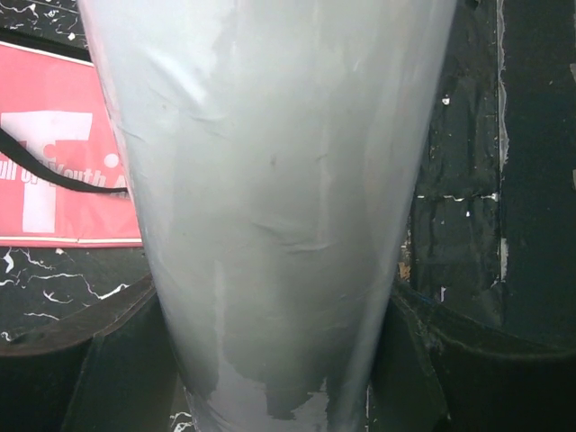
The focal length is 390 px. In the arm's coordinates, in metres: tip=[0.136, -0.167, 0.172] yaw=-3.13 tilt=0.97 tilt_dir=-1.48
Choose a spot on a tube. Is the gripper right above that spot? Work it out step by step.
Tube: pixel (268, 94)
Spot straight below the gripper: (273, 266)
Error right in the image ≈ 0.012 m
Error up in the image ≈ 0.028 m
Image right, in the arm's axes = (cos(yaw), sin(yaw)) = (cos(-3.13), sin(-3.13)) = (-1.000, -0.012)
Image up, in the arm's axes = (-sin(yaw), cos(yaw)) = (0.012, -1.000)
Move = error right · image right + error up · image up = 0.012 · (-1.000, -0.012) + 0.028 · (0.012, -1.000) = (-0.012, -0.028) m
Goal = tip + move = (0.136, -0.167) + (-0.012, -0.028) = (0.124, -0.195) m
Distance to move = √((-0.012)² + (-0.028)²) = 0.030 m
Lined up (within 0.02 m)? 0.030 ≥ 0.02, so no
